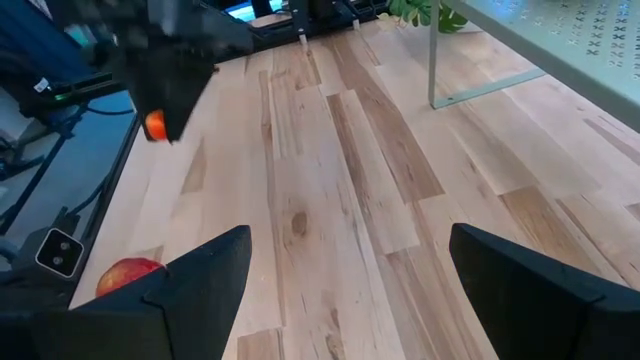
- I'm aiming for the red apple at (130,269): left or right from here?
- left
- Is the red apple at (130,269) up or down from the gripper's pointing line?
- down
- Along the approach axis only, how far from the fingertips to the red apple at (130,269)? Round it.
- 14 centimetres
